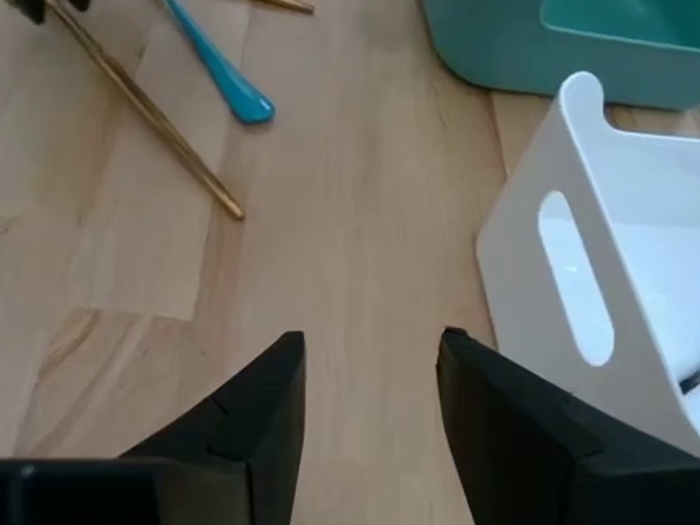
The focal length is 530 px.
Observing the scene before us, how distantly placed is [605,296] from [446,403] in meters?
0.074

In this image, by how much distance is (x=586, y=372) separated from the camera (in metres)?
0.157

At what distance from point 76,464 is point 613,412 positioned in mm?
146

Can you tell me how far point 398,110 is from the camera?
27.0 centimetres

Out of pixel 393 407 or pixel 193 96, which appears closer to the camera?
pixel 393 407

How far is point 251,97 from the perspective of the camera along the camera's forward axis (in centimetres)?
24.4

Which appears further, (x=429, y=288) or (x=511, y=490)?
(x=429, y=288)

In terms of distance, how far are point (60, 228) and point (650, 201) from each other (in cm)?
25.7

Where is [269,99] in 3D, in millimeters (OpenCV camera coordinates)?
(-39, -79, 253)

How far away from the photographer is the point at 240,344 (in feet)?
0.618

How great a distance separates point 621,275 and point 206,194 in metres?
0.156

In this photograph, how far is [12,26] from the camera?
0.782ft

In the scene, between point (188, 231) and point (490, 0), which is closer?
point (188, 231)

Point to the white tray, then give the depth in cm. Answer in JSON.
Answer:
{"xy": [574, 273], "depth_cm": 24.0}

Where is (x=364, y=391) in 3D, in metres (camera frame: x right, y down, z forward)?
(0.005, 0.047, 0.191)

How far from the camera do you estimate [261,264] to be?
0.207m

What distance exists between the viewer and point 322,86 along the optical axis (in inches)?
10.47

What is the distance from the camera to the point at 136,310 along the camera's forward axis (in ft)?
0.608
